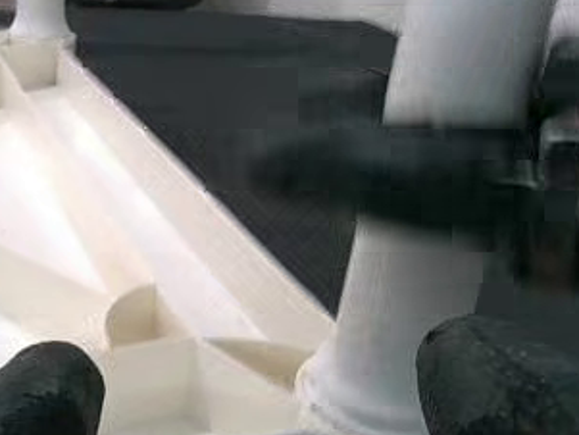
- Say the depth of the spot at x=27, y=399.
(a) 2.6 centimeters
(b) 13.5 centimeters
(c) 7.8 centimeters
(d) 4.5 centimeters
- (c)
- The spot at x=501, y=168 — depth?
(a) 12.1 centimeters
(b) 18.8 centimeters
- (b)
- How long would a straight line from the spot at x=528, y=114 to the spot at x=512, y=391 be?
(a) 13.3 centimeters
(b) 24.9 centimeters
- (a)
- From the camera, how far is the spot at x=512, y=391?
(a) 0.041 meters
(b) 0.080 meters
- (b)
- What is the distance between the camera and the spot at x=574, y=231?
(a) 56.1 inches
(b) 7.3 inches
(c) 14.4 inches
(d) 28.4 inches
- (b)
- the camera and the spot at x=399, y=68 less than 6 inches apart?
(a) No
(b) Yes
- (a)
